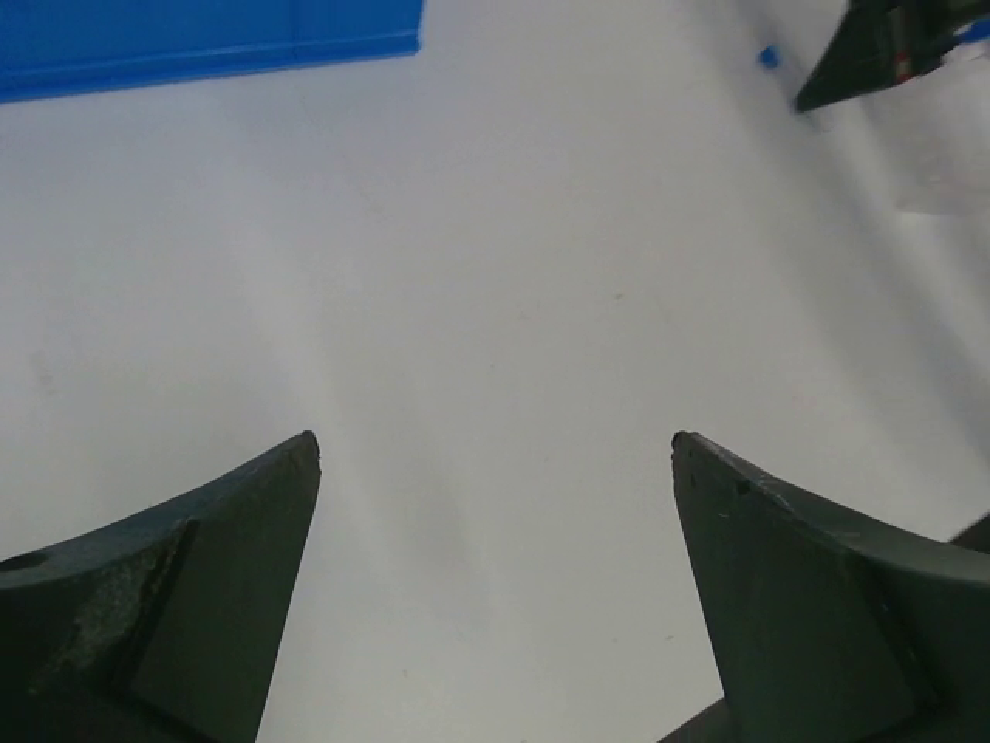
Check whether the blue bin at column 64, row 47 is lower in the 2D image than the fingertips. no
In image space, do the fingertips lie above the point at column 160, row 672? yes
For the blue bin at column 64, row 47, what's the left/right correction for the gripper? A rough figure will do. left by 9 in
